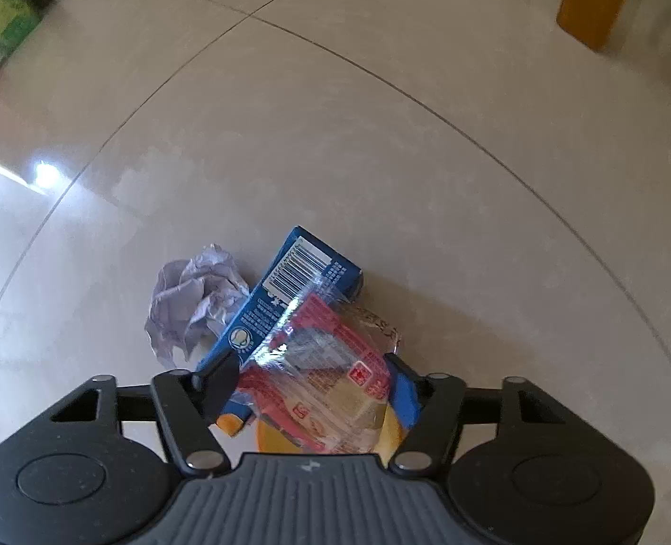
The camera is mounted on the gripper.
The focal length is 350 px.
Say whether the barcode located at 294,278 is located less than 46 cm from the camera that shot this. yes
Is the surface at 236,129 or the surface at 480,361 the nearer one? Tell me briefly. The surface at 480,361, it seems.
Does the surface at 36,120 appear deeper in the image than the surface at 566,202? yes
